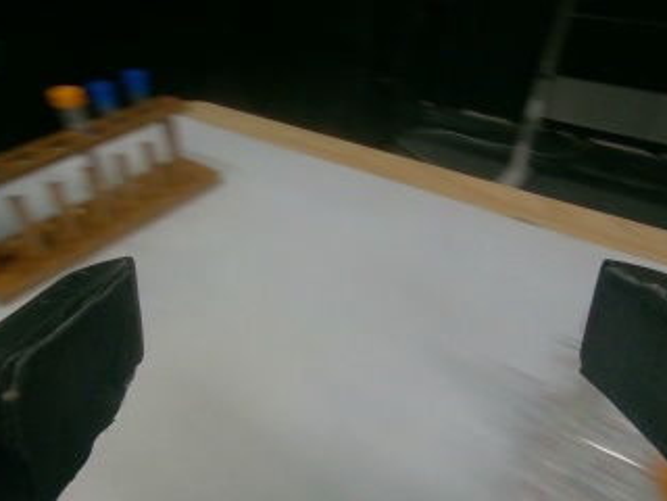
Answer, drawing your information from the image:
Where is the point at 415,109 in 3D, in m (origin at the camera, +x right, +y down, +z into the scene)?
(0.372, -0.642, 2.081)

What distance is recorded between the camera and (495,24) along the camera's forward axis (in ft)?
6.396

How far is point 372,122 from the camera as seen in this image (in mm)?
1763

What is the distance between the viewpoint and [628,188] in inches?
68.03

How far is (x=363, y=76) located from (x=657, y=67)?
0.946 m

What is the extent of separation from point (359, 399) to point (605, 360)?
0.220 meters

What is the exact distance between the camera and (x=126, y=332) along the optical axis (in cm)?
7.9

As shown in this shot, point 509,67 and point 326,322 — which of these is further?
point 509,67

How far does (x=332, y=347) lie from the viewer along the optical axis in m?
0.321

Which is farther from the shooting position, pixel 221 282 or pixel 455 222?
pixel 455 222

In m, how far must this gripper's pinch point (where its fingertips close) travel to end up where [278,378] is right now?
0.206

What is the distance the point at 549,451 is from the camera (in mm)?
262

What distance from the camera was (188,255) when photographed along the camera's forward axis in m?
0.397

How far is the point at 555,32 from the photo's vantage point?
58.39 inches

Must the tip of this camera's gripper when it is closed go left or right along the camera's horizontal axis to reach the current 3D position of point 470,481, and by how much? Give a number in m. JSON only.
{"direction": "right", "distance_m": 0.070}

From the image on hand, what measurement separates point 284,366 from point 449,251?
18.8 centimetres

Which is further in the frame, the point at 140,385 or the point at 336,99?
the point at 336,99

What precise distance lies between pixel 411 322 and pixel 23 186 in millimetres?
435

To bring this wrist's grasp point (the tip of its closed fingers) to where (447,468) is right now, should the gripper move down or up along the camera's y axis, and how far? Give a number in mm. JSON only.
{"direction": "down", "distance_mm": 115}

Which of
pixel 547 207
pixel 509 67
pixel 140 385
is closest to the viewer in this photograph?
pixel 140 385

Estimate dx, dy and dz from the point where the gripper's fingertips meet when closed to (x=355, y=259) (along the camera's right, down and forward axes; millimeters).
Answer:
(15, 2, 285)

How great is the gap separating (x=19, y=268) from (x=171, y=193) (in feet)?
0.493

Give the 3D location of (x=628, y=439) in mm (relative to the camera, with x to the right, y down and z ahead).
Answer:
(172, 110, 271)

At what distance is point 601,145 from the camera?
6.504ft

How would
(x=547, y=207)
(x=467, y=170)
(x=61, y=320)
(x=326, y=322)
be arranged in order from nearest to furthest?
(x=61, y=320)
(x=326, y=322)
(x=547, y=207)
(x=467, y=170)

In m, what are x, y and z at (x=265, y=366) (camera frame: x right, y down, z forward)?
(-0.046, 0.078, 0.306)

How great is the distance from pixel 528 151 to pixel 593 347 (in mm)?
1781
